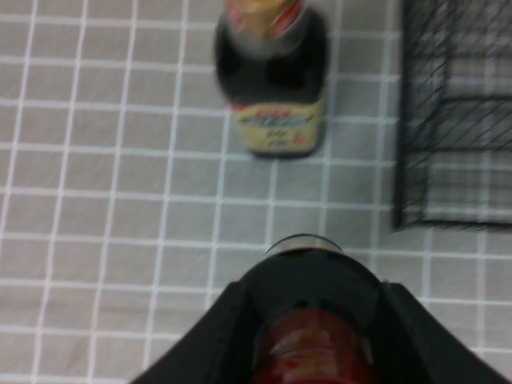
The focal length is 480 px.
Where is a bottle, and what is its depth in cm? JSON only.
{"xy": [272, 54], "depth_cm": 24.8}
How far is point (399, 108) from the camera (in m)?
0.45
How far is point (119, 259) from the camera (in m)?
0.44
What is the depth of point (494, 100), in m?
0.45
